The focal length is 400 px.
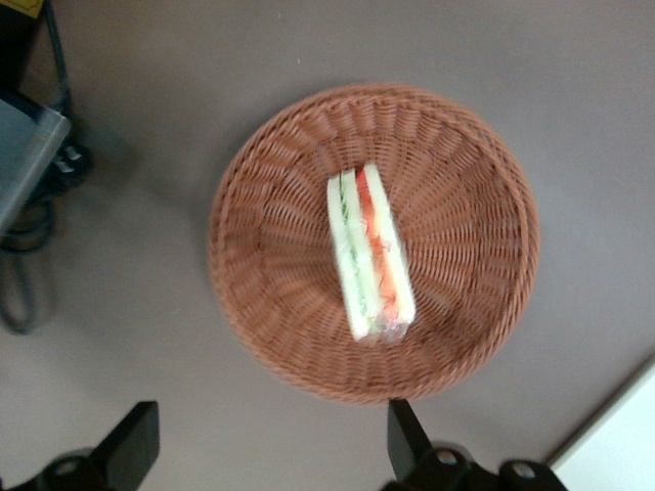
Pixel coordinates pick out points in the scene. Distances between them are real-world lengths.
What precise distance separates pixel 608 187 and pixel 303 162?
0.957ft

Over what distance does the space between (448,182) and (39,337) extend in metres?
0.467

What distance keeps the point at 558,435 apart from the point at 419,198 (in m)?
0.309

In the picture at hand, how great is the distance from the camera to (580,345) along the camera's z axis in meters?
0.411

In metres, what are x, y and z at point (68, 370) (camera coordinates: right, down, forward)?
(-0.297, 0.136, 0.446)

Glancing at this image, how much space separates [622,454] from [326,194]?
0.429 m

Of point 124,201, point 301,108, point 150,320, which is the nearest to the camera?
point 301,108

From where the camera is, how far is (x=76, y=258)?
16.38 inches

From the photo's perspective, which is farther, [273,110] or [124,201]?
[124,201]

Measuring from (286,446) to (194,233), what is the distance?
0.860 ft

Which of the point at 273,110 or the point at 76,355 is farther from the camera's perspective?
the point at 76,355

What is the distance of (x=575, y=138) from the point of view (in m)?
0.368

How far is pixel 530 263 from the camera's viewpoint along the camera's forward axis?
1.144ft

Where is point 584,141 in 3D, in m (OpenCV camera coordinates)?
(0.238, -0.102, 0.368)

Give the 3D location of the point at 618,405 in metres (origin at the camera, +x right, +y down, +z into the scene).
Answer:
(0.308, 0.165, 0.422)

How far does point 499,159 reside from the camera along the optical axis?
1.090 feet

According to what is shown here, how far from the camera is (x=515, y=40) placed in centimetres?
35.3

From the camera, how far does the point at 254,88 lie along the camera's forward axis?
372 mm

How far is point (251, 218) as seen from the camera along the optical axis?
0.376 metres

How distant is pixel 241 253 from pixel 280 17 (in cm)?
21.8

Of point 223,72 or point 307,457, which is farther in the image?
point 307,457

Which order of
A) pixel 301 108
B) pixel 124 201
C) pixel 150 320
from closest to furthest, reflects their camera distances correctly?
pixel 301 108
pixel 124 201
pixel 150 320

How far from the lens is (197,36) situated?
36.5 centimetres
